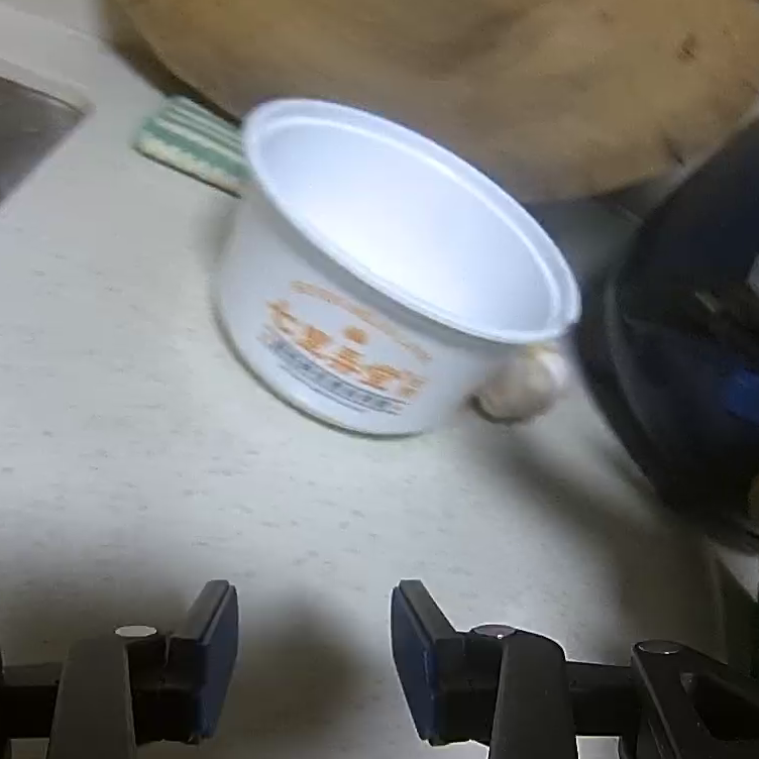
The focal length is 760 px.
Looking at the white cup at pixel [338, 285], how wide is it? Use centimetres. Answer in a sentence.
The white cup at pixel [338, 285] is approximately 11.1 centimetres in width.
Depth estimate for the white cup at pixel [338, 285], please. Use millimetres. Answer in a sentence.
In camera coordinates, the white cup at pixel [338, 285] has a depth of 242 millimetres.
